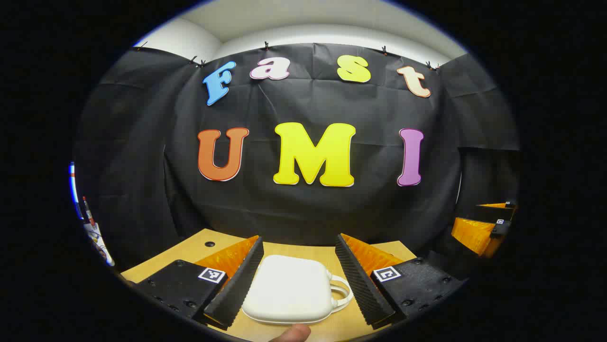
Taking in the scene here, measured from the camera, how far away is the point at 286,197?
2.005 feet

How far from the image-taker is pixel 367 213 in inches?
23.90

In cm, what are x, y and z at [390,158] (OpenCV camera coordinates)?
(39.0, -7.8, 58.7)

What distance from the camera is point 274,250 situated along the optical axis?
58.7cm

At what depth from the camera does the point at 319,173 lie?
0.605 meters

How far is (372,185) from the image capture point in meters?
0.597

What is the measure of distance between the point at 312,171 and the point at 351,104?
383 mm

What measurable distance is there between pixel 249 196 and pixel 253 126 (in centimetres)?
34.9

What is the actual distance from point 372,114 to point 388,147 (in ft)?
0.594

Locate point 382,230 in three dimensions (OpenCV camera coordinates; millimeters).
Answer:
(389, 311, 615)

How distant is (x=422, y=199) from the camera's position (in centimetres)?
59.3

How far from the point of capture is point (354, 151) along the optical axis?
1.950 feet

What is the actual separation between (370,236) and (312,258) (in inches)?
11.71

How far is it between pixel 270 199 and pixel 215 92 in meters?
0.707

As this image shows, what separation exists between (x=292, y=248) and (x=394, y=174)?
595 mm

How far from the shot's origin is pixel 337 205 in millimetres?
607

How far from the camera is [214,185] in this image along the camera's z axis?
0.627 meters

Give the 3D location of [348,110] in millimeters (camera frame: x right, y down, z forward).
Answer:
(198, -310, 586)
